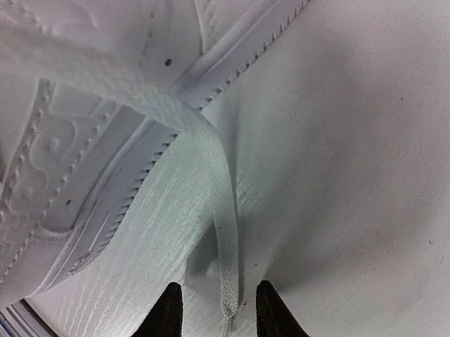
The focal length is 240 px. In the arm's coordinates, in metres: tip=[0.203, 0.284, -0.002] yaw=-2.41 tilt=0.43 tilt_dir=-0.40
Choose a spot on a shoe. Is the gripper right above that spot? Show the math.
Shoe: pixel (63, 163)
Going straight down, the gripper lands at: (226, 285)
Offset right in the picture ≈ -0.027 m
Offset up in the picture ≈ 0.057 m
Picture right, in the arm's axes = (cos(yaw), sin(yaw)) = (cos(-2.41), sin(-2.41)) = (-0.744, -0.668)
Picture up, in the arm's axes = (-sin(yaw), cos(yaw)) = (0.668, -0.744)
Move = offset right * picture right + offset up * picture up = -0.027 * (-0.744, -0.668) + 0.057 * (0.668, -0.744) = (0.058, -0.024) m
Goal = tip + move = (0.203, 0.284) + (0.058, -0.024) = (0.261, 0.260) m
Distance to move = sqrt(0.058^2 + (-0.024)^2) = 0.063 m
Lined up (within 0.02 m)? 0.063 >= 0.02, so no
